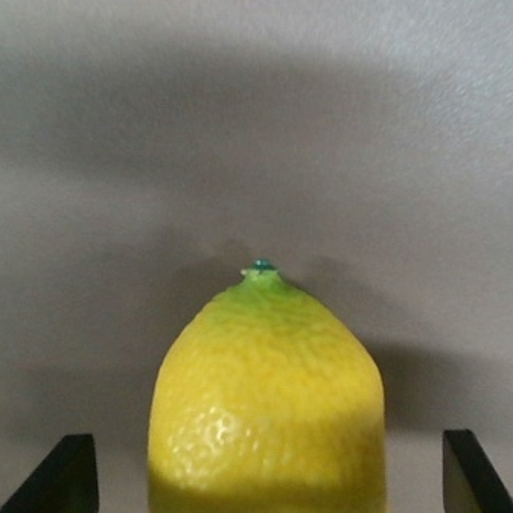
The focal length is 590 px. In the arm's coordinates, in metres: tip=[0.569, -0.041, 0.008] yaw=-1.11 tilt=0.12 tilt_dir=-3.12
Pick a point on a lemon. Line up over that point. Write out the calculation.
Lemon: pixel (267, 484)
Spot straight below the gripper: (270, 439)
Error right in the image: about 0.004 m
Error up in the image: about 0.017 m, ignoring height (the point only appears below the landing spot because of the viewpoint)
Image right, in the arm's axes = (cos(yaw), sin(yaw)) = (cos(-1.11), sin(-1.11)) = (0.445, -0.896)
Image up, in the arm's axes = (-sin(yaw), cos(yaw)) = (0.896, 0.445)
Move = error right * image right + error up * image up = 0.004 * (0.445, -0.896) + 0.017 * (0.896, 0.445) = (0.017, 0.004) m
Goal = tip + move = (0.569, -0.041) + (0.017, 0.004) = (0.586, -0.037) m
Distance to move = sqrt(0.017^2 + 0.004^2) = 0.017 m
Lined up before moving (within 0.02 m)? 0.017 < 0.02, so yes
